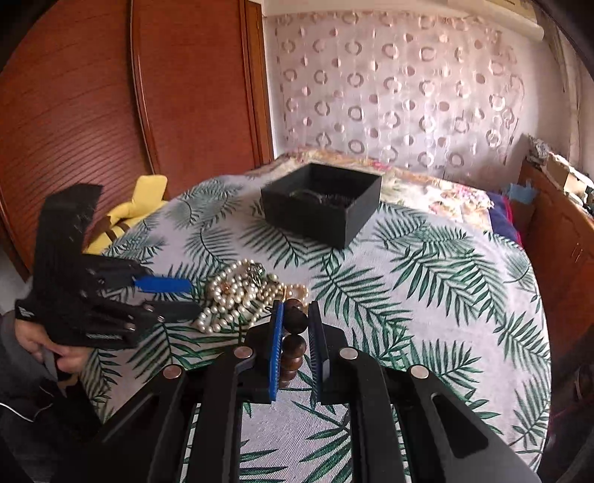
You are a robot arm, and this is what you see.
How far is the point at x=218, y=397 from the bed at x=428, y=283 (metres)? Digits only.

0.236

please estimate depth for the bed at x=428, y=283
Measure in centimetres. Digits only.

22.0

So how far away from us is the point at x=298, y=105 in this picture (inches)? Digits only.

78.1

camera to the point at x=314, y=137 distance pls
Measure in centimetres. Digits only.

211.4

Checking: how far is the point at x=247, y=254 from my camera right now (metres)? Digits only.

0.283

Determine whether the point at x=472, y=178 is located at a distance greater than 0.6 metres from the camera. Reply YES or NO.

YES

